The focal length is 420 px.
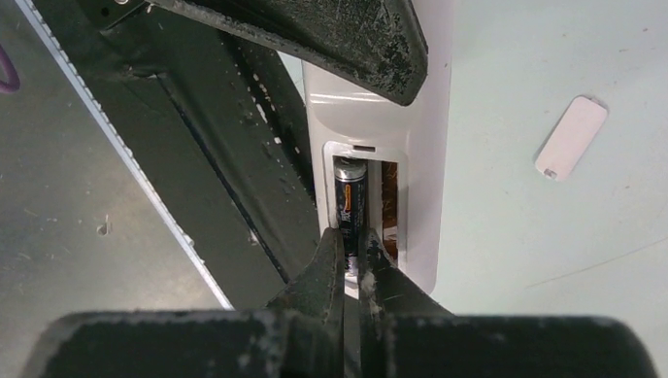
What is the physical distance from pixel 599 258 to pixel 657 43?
0.165 metres

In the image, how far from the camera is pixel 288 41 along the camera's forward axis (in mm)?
102

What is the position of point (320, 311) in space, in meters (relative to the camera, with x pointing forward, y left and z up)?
(0.076, 0.002, -0.022)

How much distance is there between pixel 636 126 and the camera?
0.951ft

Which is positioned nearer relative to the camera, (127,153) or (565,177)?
(565,177)

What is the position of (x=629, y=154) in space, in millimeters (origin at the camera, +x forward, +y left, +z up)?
(297, -219, 25)

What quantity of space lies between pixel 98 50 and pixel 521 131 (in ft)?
1.080

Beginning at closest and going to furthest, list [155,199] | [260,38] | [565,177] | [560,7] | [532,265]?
[260,38]
[560,7]
[565,177]
[532,265]
[155,199]

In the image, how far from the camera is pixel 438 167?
0.421 ft

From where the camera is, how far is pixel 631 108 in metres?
0.286

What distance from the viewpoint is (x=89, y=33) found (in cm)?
32.6

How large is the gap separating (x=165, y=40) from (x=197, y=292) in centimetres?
21.9

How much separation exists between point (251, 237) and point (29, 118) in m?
0.210

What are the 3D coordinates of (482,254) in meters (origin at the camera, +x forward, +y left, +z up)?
(0.338, -0.122, -0.054)

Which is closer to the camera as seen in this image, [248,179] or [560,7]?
[560,7]

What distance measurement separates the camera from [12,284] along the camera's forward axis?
0.417 m

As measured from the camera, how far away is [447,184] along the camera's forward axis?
325mm

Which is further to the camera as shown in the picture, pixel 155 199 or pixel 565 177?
pixel 155 199

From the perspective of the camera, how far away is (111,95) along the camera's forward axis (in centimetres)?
33.9

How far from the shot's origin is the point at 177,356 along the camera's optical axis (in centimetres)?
3.3

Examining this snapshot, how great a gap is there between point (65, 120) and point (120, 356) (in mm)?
388

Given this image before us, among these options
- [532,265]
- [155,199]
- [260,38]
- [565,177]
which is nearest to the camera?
[260,38]

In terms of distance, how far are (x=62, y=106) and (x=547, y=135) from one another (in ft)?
1.263
